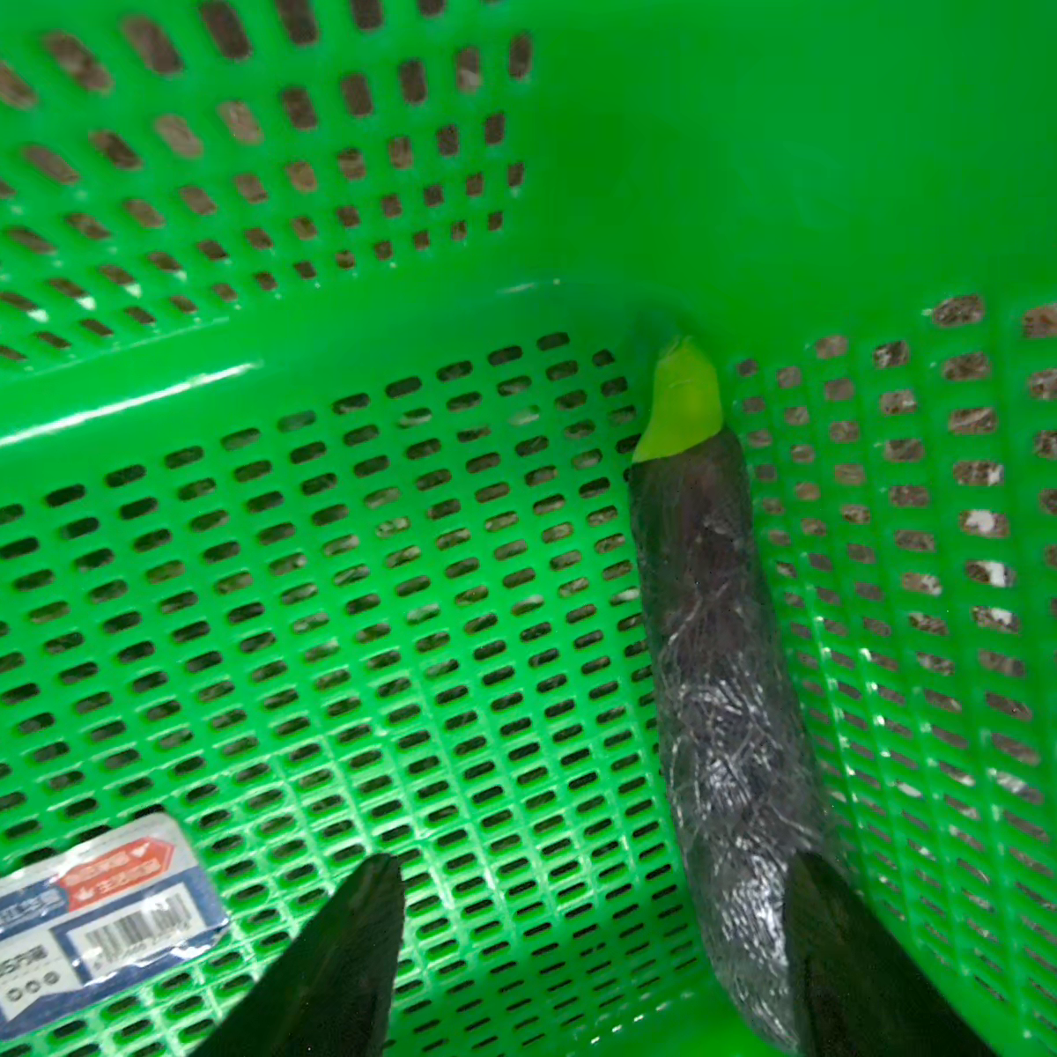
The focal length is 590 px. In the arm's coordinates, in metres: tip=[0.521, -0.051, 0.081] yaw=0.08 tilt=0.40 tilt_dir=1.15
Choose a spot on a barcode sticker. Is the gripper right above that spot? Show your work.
Barcode sticker: at (69, 915)
Where the gripper would land: (544, 723)
Error right in the picture ≈ -0.110 m
Error up in the picture ≈ -0.034 m
Picture right, in the arm's axes = (cos(yaw), sin(yaw)) = (cos(0.08), sin(0.08)) = (0.997, 0.080)
Picture up, in the arm's axes = (-sin(yaw), cos(yaw)) = (-0.080, 0.997)
Move = error right * picture right + error up * picture up = -0.110 * (0.997, 0.080) + (-0.034) * (-0.080, 0.997) = (-0.107, -0.043) m
Target = tip + move = (0.521, -0.051) + (-0.107, -0.043) = (0.414, -0.094) m
Length of the move = sqrt((-0.107)^2 + (-0.043)^2) = 0.115 m
Lined up (within 0.02 m)? 0.115 >= 0.02, so no
